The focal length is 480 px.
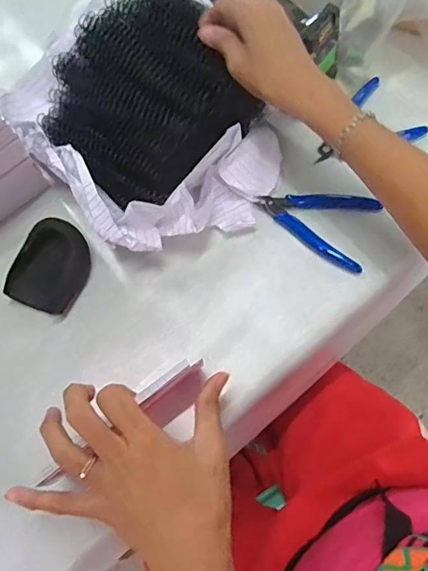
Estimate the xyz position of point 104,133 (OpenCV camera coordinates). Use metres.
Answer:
(-0.102, -0.142, 0.455)

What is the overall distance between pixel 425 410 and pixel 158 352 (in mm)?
904

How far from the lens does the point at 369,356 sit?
1.168 meters

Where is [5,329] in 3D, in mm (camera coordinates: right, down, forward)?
(-193, 41, 450)

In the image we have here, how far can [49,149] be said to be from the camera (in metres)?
0.470

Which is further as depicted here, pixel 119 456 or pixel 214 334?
pixel 214 334

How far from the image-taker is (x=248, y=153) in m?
0.481

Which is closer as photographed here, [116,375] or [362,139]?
[362,139]

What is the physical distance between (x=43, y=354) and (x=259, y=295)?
203 millimetres

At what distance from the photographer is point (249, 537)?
49.1cm

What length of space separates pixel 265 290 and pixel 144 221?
127 millimetres

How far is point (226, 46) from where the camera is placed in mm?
423

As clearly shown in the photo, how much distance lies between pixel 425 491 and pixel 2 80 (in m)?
0.639

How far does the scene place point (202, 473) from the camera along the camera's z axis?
31.9 centimetres

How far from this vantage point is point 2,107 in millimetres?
502

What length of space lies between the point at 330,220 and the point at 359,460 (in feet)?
0.807

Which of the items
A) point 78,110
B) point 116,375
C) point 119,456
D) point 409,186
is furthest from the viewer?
point 78,110

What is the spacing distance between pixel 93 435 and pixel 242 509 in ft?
0.970

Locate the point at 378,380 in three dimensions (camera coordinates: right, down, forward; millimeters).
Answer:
(401, 234, 1147)

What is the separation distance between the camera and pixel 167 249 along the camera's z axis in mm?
473

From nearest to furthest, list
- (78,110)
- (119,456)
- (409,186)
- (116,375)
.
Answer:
1. (119,456)
2. (409,186)
3. (116,375)
4. (78,110)

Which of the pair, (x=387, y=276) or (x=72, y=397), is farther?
(x=387, y=276)

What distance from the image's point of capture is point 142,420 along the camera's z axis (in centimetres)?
32.9
